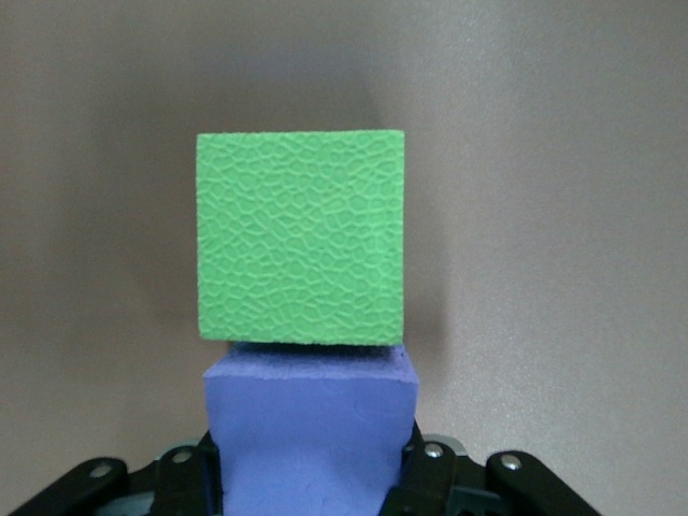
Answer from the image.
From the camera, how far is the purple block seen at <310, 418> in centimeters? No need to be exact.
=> 11cm
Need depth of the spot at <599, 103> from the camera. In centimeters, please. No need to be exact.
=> 16cm
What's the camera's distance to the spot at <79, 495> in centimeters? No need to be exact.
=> 10cm
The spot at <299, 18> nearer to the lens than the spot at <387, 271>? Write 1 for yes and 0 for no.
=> 0
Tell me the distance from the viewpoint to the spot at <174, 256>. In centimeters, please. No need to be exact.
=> 18cm
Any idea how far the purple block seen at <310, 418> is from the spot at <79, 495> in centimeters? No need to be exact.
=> 6cm
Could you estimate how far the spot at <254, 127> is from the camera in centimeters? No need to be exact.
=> 18cm
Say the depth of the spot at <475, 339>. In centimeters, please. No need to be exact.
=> 17cm
